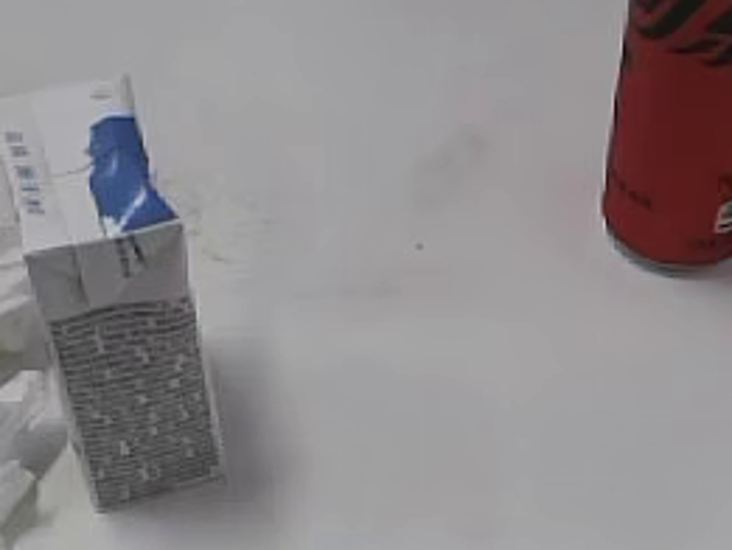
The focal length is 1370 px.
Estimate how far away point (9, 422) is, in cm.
41.1
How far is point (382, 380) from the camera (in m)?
0.441
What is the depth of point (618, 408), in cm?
43.9
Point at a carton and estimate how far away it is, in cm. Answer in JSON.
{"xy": [110, 296], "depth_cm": 34.1}
